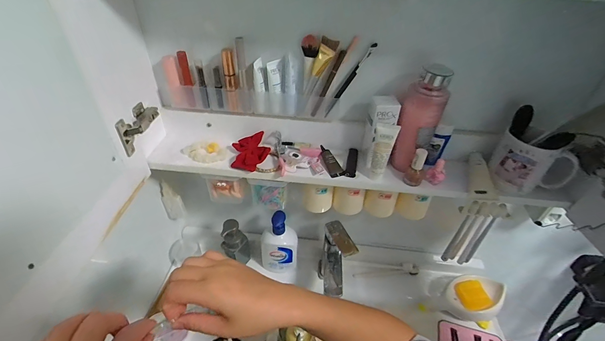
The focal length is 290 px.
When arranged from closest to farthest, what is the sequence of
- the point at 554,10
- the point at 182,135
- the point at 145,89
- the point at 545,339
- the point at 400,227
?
the point at 554,10
the point at 145,89
the point at 182,135
the point at 400,227
the point at 545,339

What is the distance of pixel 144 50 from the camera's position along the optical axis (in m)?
0.508

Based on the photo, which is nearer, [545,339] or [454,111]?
[454,111]

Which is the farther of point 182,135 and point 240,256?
point 240,256

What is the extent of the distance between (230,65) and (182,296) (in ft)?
1.223

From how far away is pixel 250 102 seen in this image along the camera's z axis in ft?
1.760

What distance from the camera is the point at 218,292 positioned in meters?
0.271

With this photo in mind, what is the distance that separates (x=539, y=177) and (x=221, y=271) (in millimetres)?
509

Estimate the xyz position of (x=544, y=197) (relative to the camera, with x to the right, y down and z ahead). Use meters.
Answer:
(0.413, 0.045, 0.498)

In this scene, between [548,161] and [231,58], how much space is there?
1.741 ft

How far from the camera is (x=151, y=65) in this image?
0.528 metres

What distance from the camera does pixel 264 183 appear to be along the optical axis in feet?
1.753

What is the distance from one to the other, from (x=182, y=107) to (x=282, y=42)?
0.730ft

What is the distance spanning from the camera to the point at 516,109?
0.525 meters

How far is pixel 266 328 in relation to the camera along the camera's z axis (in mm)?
282

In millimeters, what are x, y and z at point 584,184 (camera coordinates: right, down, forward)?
(437, 22, 453)

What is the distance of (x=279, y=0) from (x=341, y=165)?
0.301 metres

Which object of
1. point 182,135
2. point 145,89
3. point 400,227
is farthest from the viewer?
point 400,227

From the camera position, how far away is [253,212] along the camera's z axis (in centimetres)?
80.5

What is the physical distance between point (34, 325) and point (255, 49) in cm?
50.2

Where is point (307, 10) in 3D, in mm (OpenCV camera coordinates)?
(8, -266, 485)

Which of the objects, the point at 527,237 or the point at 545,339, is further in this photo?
the point at 545,339

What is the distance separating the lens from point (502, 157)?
483mm
